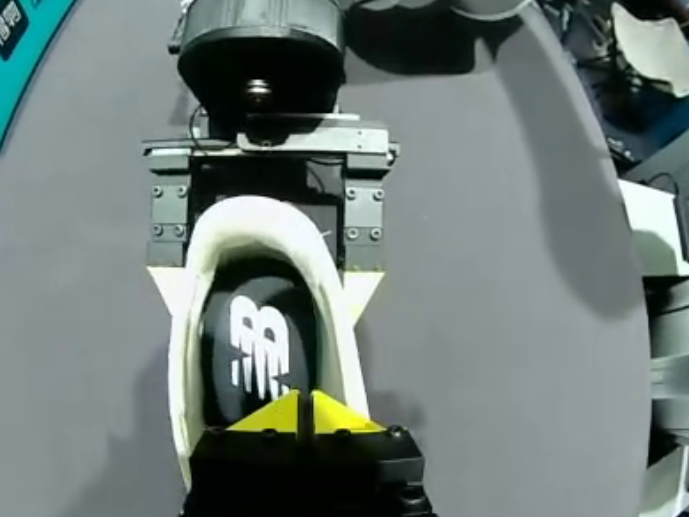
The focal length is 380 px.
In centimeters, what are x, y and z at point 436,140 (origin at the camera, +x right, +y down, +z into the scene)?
(7.5, -9.5, 28.7)

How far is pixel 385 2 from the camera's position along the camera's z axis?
33.3 cm

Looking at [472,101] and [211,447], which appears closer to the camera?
[211,447]

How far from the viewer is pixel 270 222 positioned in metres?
0.117

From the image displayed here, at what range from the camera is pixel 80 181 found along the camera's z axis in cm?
22.1

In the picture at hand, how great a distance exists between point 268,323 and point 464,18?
15.53 inches

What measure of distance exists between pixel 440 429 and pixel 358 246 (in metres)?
0.136

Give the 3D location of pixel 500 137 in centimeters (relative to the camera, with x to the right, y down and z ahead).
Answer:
(14.0, -10.8, 30.3)

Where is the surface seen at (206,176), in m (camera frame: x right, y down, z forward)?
(-0.094, -0.057, 0.241)

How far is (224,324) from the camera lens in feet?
0.584

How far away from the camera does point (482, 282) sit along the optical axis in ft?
0.849

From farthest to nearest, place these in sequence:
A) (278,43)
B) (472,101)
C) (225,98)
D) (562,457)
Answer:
(472,101), (562,457), (225,98), (278,43)

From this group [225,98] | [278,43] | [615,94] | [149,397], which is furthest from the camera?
[615,94]

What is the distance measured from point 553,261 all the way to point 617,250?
100mm

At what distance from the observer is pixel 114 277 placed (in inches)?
8.27

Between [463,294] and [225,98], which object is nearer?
[225,98]

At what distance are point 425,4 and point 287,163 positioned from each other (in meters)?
0.273

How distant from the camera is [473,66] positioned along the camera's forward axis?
1.069 feet

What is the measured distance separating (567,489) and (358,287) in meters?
0.256

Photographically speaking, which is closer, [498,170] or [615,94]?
[498,170]

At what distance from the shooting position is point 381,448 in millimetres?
84

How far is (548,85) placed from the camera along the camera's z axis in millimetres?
346

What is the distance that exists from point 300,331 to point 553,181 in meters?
0.268
